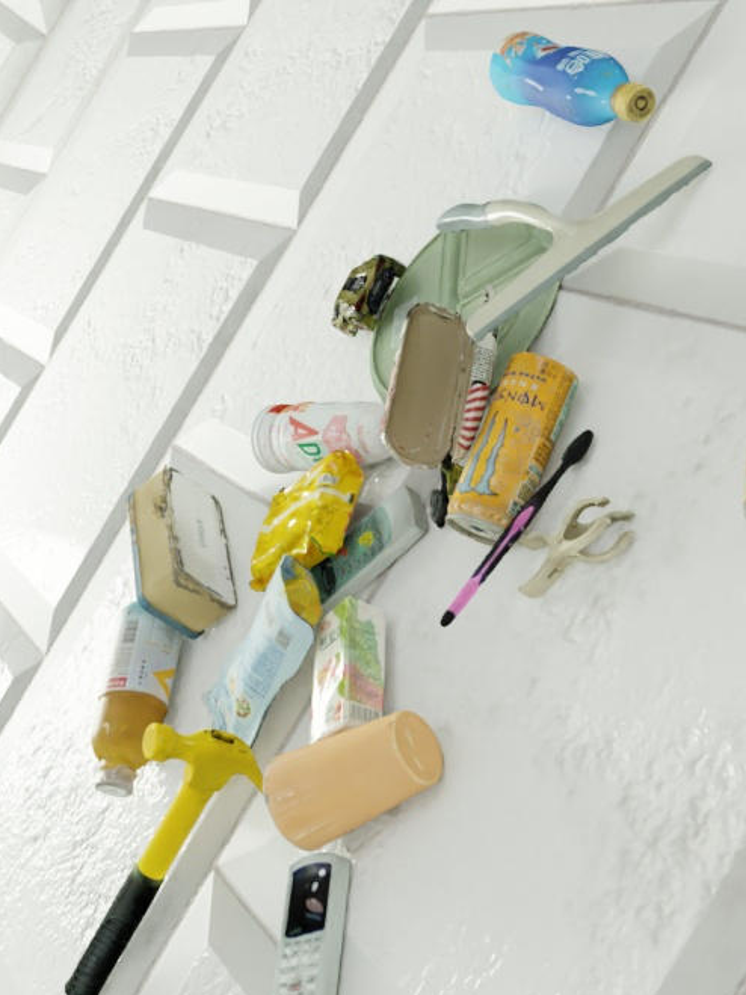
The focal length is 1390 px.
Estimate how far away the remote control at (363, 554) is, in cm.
119.8
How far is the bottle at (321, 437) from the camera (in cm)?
127.3
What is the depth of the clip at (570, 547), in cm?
100.1
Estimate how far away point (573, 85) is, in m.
1.198
